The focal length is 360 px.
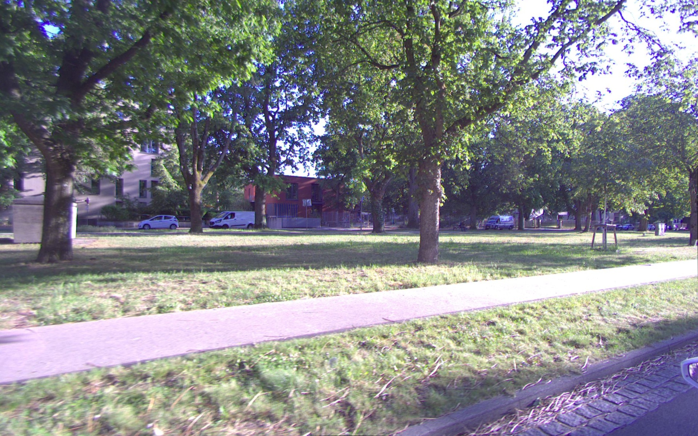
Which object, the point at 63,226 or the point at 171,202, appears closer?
the point at 63,226

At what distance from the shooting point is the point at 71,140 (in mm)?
7197

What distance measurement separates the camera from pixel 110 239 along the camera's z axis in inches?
552

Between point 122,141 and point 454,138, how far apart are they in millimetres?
8535

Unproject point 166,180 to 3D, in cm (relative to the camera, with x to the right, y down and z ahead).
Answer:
(-2120, -442, 4101)

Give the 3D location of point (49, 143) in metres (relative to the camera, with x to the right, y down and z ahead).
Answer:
(-6.48, -1.60, 7.69)

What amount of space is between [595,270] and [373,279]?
662 cm

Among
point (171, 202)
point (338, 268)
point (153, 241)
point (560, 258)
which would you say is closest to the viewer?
point (338, 268)

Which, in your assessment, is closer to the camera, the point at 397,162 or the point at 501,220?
the point at 397,162

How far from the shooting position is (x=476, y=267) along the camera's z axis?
929 cm

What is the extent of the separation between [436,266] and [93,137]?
849 cm

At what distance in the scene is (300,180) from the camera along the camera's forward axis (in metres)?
63.0

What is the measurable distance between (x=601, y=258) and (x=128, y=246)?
16.2 metres

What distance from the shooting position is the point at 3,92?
20.9 ft

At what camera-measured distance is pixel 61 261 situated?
7.78 metres

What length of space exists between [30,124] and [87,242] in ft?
22.8

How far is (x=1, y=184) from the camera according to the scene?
35.5 metres

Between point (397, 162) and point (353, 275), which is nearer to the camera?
point (353, 275)

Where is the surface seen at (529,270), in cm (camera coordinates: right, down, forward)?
(469, 127, 947)

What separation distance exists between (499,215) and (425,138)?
189ft

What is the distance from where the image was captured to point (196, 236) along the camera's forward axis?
18029 mm

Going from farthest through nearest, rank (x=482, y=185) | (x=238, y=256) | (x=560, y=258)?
1. (x=482, y=185)
2. (x=560, y=258)
3. (x=238, y=256)

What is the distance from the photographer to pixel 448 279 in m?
7.85
